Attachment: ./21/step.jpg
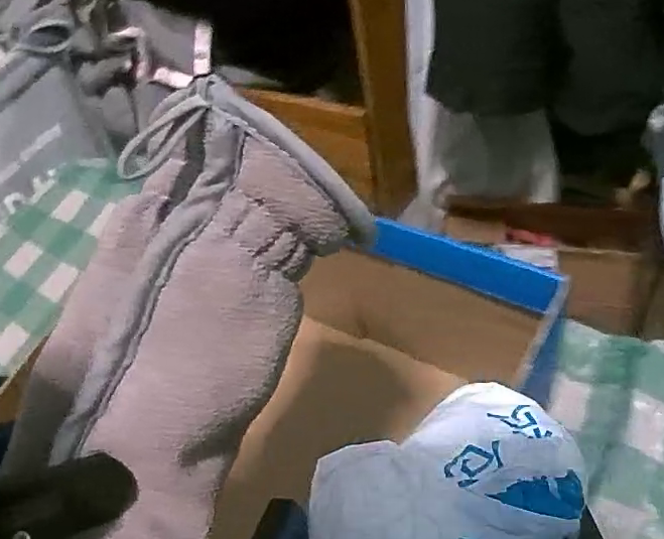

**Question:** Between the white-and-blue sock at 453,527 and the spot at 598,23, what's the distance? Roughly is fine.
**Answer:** Around 53cm

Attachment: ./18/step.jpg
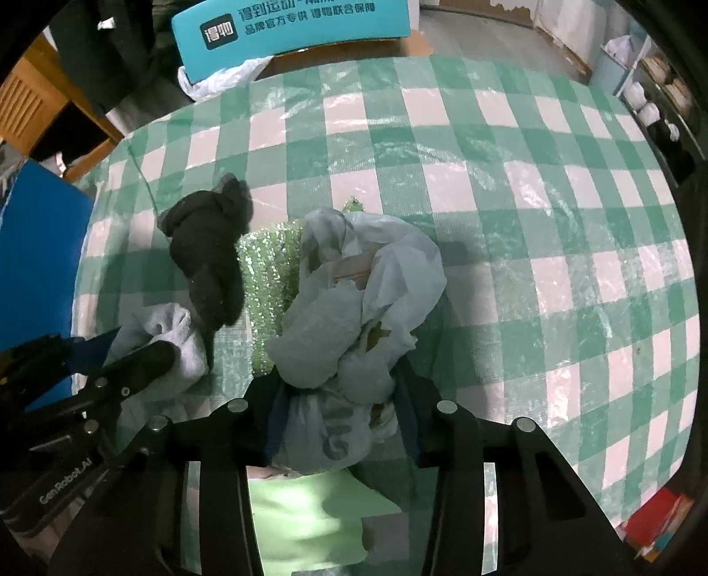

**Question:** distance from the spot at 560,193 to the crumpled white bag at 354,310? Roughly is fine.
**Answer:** Around 17cm

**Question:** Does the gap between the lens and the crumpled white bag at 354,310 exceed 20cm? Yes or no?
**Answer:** No

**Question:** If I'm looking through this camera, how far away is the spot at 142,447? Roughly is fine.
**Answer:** Around 5cm

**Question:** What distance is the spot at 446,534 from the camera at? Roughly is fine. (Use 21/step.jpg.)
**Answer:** Around 9cm

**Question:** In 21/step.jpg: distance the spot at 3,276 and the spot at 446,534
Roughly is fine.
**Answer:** Around 55cm

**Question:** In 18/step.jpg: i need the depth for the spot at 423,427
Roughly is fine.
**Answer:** Around 7cm

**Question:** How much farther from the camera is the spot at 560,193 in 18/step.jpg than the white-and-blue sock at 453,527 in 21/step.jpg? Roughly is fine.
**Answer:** 5cm

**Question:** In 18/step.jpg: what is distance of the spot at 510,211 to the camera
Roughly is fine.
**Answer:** Around 15cm

